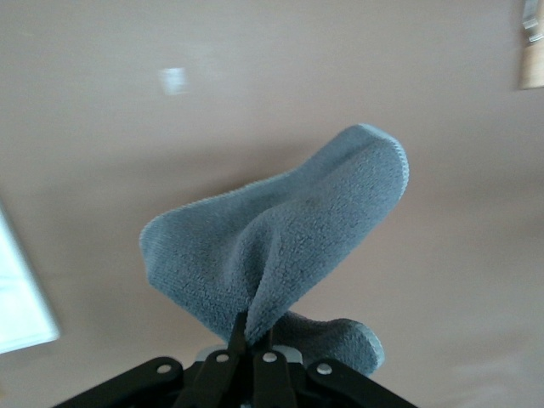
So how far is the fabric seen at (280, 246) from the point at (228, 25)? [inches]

14.1 inches.

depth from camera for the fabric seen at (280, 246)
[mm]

139 millimeters.

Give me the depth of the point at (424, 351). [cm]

63.1 centimeters.

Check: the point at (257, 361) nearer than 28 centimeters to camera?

Yes.

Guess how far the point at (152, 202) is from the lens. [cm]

45.0 centimeters.

